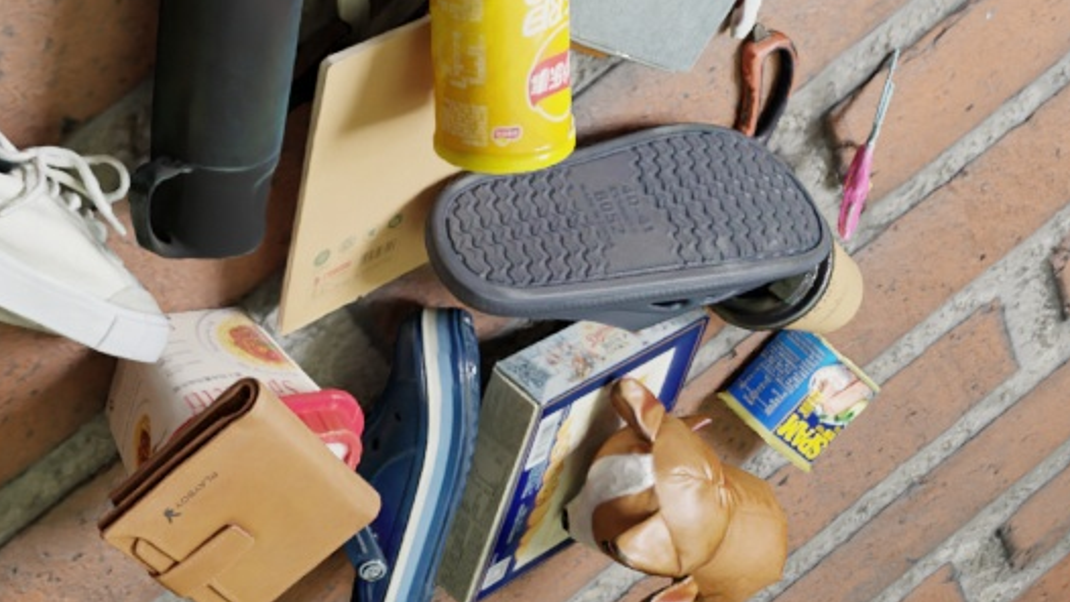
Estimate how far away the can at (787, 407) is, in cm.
136.0
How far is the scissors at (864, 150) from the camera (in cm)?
122.2
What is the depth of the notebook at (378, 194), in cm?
100.8
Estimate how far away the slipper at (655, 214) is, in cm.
110.0
